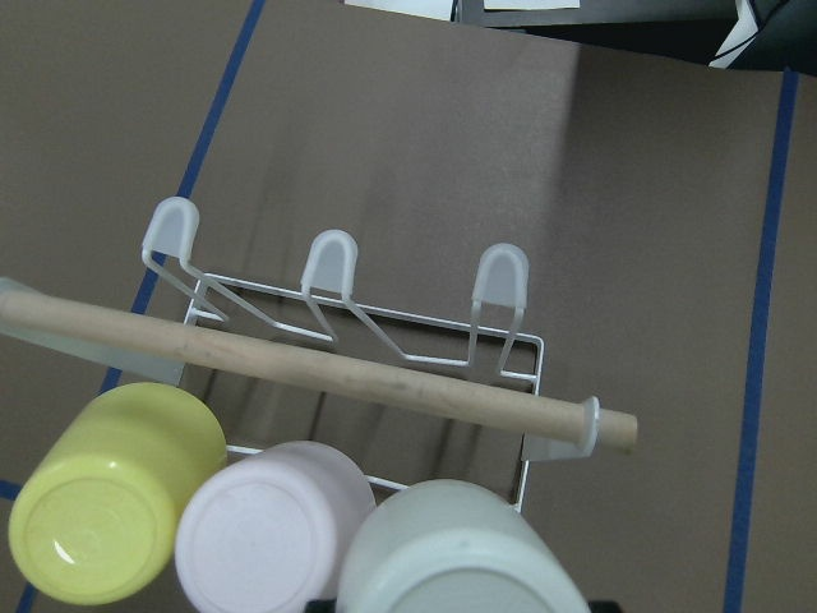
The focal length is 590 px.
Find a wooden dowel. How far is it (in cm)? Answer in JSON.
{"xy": [517, 411], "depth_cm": 19.8}
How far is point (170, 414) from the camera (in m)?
0.262
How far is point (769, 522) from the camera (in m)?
0.346
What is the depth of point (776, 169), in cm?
40.6
